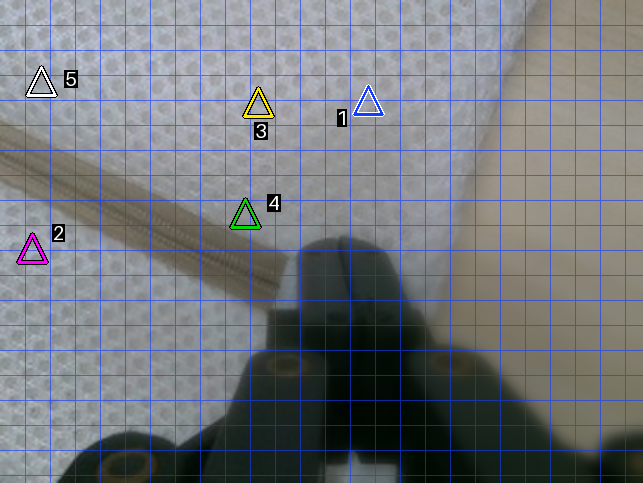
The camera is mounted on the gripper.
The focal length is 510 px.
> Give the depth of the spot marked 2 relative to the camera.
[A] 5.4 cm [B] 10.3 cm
B
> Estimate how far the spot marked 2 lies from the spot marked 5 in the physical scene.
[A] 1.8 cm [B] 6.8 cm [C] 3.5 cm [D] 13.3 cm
C
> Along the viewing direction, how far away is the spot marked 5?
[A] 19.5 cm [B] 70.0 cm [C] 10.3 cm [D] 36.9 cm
C
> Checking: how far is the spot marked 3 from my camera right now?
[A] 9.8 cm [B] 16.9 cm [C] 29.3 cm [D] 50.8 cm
A
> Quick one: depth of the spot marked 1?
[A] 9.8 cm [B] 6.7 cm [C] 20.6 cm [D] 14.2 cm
A
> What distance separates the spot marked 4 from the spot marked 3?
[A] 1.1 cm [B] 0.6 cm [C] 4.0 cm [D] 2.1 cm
D
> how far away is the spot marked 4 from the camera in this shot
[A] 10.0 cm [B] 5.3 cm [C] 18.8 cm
A
